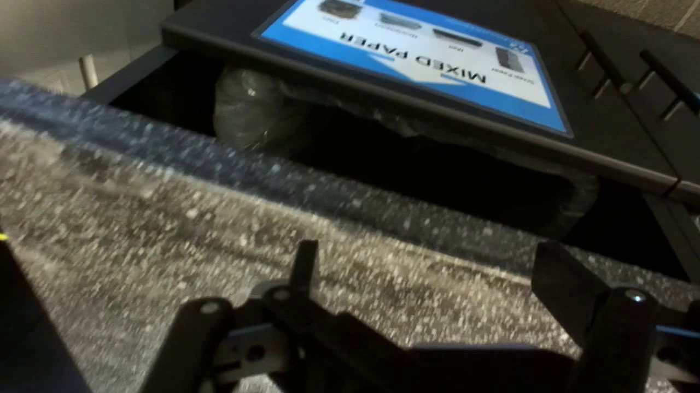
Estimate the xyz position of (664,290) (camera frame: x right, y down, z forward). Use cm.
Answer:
(16.4, 4.8, 21.1)

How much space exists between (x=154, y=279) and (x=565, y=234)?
39.3 cm

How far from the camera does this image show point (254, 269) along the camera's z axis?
229 mm

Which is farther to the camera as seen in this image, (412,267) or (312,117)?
(312,117)

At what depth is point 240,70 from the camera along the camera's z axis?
363mm

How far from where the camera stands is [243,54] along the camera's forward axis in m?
0.336

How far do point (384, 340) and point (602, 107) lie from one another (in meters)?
0.427

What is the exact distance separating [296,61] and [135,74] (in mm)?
123

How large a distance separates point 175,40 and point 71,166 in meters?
0.180

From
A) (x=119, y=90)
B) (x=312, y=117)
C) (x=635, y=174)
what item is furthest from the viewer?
(x=312, y=117)

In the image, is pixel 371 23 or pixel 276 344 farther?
pixel 371 23

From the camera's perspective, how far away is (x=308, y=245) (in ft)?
0.483

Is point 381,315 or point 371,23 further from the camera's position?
point 371,23

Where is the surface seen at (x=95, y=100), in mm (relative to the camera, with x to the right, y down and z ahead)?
(-170, -66, 267)

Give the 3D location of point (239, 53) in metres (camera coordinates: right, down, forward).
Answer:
(-0.094, -0.122, 0.336)

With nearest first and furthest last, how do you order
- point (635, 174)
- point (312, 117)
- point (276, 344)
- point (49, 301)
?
point (276, 344)
point (49, 301)
point (635, 174)
point (312, 117)

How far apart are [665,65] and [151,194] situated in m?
0.549

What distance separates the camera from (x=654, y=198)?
35.0cm

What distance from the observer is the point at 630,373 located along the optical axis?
3.09 inches

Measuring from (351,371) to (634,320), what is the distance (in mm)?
71

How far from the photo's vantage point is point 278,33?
35.9 cm

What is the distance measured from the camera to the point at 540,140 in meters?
0.339

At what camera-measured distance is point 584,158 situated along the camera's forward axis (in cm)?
34.1
